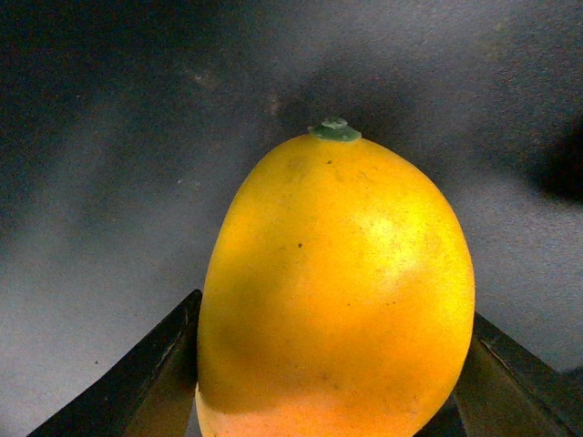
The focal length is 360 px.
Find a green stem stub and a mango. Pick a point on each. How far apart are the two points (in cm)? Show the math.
Green stem stub: at (334, 130), depth ≈ 7.8 cm
Mango: at (337, 291), depth ≈ 6.6 cm
Offset across the image ≈ 3.2 cm
Depth offset = 7.8 - 6.6 = 1.2 cm
Straight-line distance = √(offset across the image² + depth offset²) = √(3.2² + 1.2²) = 3.4 cm
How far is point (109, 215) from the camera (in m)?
0.129
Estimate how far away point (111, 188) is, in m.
0.125
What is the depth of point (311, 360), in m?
0.068
